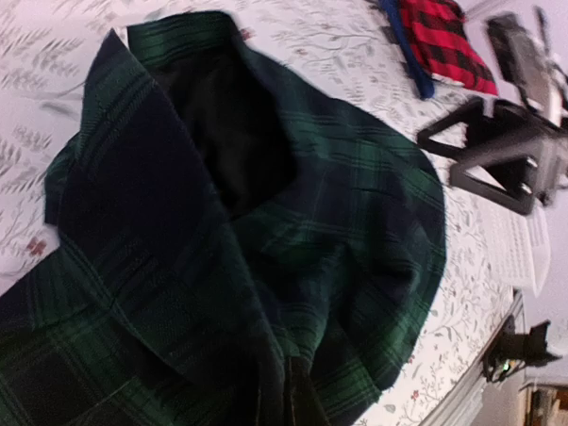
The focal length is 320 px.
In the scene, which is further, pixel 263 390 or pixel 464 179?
pixel 464 179

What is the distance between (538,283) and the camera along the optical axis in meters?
0.52

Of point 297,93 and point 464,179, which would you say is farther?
point 297,93

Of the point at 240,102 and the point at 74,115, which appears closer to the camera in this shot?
the point at 74,115

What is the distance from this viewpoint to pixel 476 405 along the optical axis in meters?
0.48

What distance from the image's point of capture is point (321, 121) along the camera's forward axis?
316mm

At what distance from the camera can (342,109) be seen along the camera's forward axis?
13.65 inches

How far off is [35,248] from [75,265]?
56mm

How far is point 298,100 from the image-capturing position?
0.993 ft

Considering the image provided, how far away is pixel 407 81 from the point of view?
1.655ft

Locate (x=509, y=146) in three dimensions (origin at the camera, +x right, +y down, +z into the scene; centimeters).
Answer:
(15.2, -4.4, 17.7)

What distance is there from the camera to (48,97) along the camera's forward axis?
0.20 meters

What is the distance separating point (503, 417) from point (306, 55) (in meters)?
0.92

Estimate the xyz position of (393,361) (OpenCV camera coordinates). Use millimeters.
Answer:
(101, 136, 262)

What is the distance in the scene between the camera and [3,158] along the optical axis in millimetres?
177

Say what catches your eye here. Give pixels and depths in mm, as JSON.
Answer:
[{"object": "red-and-black checked flannel shirt", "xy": [442, 37], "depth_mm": 471}]

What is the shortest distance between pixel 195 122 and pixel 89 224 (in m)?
0.13

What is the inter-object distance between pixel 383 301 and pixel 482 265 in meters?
0.41
